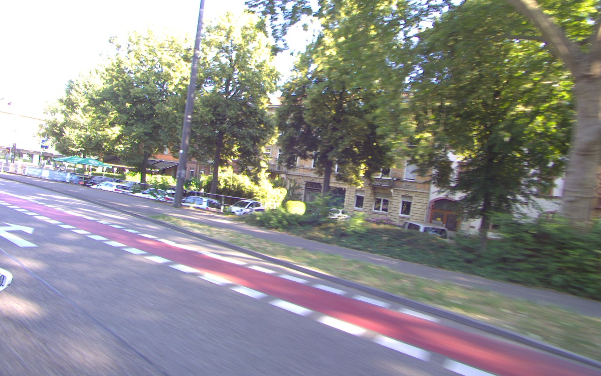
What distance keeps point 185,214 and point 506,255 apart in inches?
458

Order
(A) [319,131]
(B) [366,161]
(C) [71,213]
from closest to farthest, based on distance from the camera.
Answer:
(C) [71,213], (A) [319,131], (B) [366,161]

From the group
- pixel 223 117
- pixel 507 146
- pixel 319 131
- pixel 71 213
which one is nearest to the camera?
pixel 71 213

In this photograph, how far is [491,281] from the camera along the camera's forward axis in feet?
23.6

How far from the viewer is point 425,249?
346 inches

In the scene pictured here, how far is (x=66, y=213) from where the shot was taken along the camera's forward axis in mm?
10338

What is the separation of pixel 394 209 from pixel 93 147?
2999cm

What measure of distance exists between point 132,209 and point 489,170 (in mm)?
17632

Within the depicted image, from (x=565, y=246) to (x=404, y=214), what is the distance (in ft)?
102

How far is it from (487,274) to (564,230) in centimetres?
182

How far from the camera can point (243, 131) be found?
24595mm

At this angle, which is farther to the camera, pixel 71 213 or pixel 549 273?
pixel 71 213

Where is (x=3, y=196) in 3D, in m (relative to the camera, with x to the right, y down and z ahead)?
(-12.26, -0.01, 12.68)

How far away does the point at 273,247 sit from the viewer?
8381 mm

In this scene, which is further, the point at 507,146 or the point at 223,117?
the point at 223,117

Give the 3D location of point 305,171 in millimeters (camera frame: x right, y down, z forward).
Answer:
(394, -2953, 38186)

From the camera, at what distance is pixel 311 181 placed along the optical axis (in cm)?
3771

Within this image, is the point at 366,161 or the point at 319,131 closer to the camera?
the point at 319,131

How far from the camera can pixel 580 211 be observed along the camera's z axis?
699 centimetres

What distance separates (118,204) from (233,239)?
8.75 meters

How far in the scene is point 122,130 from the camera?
27.3 meters

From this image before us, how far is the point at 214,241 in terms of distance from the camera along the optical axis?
8379 millimetres

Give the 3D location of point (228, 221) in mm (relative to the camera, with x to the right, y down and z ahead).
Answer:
(-3106, 994, 13006)
